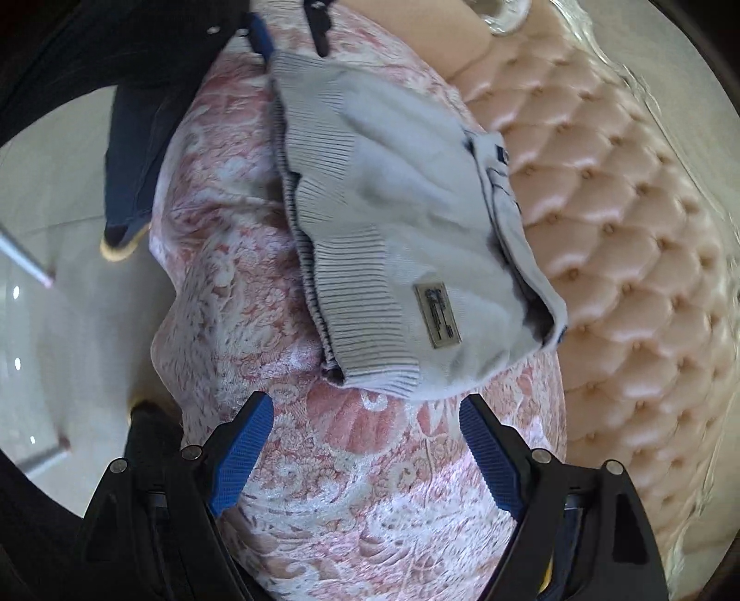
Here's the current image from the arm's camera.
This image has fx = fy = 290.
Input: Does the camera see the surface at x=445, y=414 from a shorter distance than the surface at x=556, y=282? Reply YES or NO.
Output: YES
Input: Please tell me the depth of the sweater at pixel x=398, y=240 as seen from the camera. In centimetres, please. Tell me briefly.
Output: Approximately 16.1cm.
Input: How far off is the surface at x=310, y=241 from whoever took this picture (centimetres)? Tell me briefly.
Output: Maybe 12.4cm.
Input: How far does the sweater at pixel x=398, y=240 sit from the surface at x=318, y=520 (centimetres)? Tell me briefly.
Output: They're about 15.4cm apart.
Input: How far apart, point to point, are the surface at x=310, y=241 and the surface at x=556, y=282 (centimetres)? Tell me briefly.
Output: Estimated: 58.8cm.
